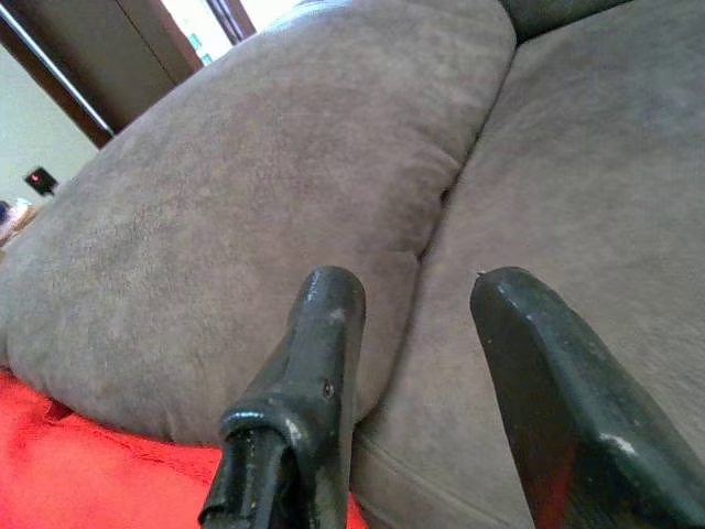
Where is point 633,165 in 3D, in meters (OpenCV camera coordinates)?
(0.166, -0.055, 0.258)

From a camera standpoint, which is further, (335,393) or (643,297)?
(643,297)

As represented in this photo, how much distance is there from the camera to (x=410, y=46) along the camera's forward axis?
1.120ft

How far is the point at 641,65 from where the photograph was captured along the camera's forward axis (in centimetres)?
32.3

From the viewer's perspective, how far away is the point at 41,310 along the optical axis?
231 millimetres

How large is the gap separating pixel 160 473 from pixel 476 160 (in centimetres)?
28.6

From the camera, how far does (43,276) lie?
0.238 metres

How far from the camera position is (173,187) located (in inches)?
9.60

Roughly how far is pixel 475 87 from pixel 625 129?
0.397ft

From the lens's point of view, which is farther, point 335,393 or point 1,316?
point 1,316

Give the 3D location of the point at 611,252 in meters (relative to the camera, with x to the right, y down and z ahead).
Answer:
(0.136, -0.004, 0.229)

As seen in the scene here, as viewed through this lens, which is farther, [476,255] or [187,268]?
[476,255]

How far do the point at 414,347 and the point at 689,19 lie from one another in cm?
33.7

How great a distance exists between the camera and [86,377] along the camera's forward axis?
0.216 metres

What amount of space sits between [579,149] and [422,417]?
0.201m

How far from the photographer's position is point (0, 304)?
0.251 meters

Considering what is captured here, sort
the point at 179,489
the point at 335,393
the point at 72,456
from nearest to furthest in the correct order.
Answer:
the point at 335,393, the point at 179,489, the point at 72,456

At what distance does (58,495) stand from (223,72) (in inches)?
10.92

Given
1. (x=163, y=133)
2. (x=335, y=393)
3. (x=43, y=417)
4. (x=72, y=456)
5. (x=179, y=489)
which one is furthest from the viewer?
(x=163, y=133)

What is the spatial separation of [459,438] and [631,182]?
0.566 ft

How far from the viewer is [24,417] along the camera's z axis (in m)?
0.241

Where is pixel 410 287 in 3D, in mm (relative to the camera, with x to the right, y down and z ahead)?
(34, 15, 254)

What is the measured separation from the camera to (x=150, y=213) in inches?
9.29
